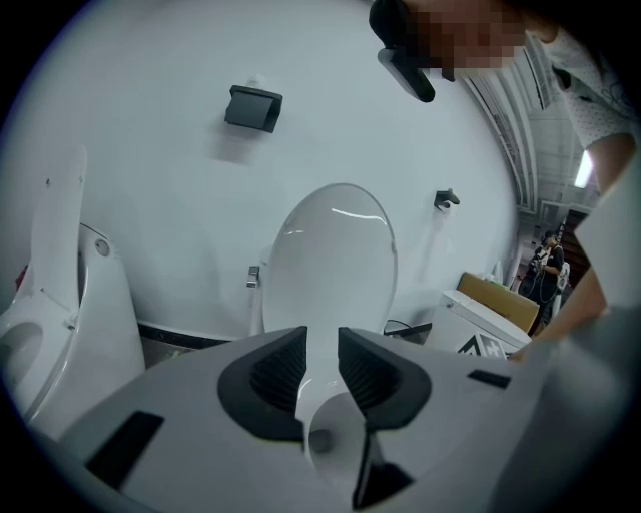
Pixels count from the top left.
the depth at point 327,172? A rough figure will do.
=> roughly 55 centimeters
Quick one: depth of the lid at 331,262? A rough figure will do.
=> roughly 34 centimeters
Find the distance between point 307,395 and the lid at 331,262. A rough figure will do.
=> roughly 29 centimeters
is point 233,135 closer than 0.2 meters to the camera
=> nope
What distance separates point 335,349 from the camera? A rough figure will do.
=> roughly 38 centimeters
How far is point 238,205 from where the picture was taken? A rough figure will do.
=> roughly 49 centimeters
